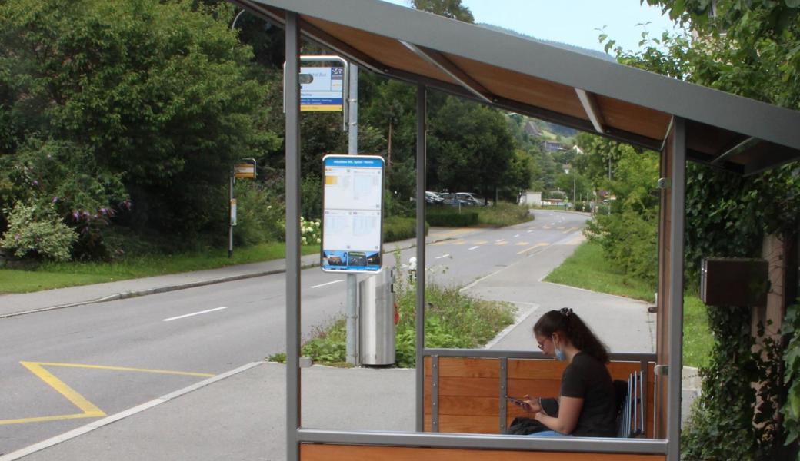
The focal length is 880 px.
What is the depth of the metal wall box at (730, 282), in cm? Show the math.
Endpoints: (700, 283), (767, 282)
Physical span ≈ 38.8 cm
Apparent span = √((767 − 700)² + (283 − 282)²) = 67 px
Distance = focal length × physical span ÷ apparent span = 880 × 38.8 ÷ 67 = 509.6 cm
